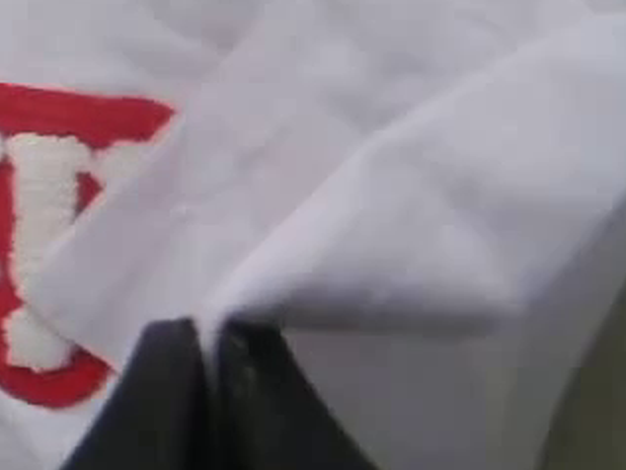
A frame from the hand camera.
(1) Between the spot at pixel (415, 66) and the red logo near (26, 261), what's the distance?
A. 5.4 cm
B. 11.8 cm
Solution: B
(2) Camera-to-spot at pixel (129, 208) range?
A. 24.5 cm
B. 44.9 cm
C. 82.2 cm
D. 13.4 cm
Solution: A
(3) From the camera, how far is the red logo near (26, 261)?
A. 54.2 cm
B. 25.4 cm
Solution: B
